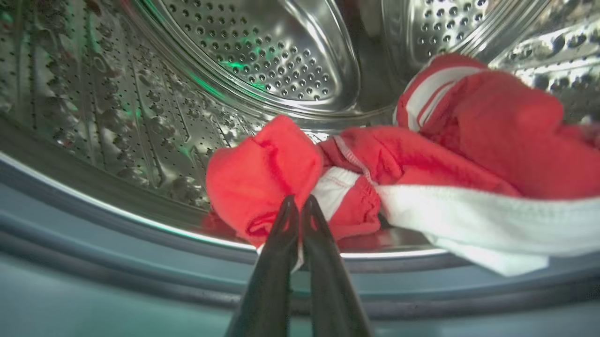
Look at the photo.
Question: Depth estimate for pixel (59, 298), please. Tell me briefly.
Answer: Pixel (59, 298) sits 9.6cm from the camera.

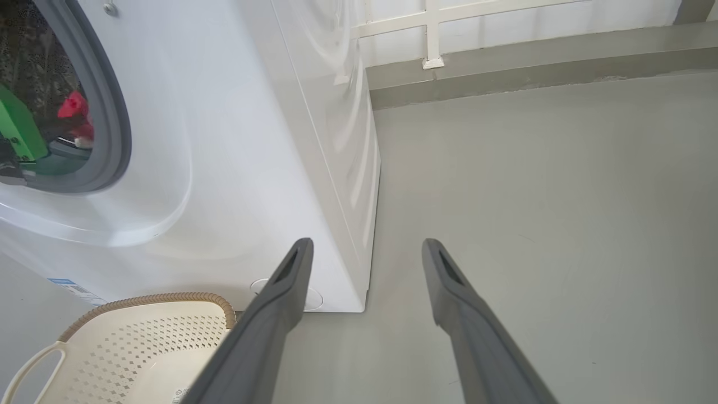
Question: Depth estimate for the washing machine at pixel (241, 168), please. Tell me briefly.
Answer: The washing machine at pixel (241, 168) sits 23.6cm from the camera.

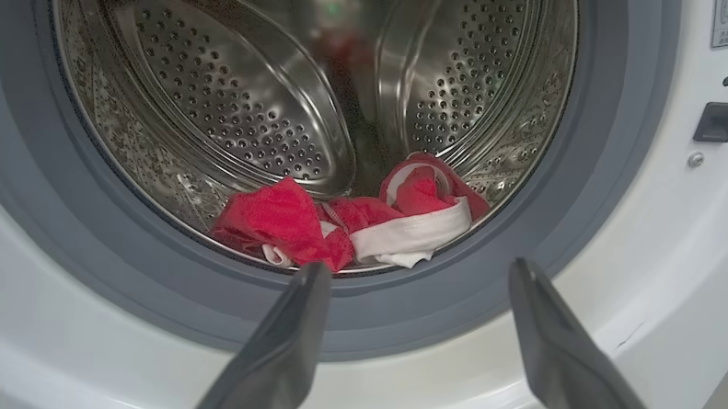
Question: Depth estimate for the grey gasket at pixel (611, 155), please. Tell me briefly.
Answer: The grey gasket at pixel (611, 155) sits 22.2cm from the camera.

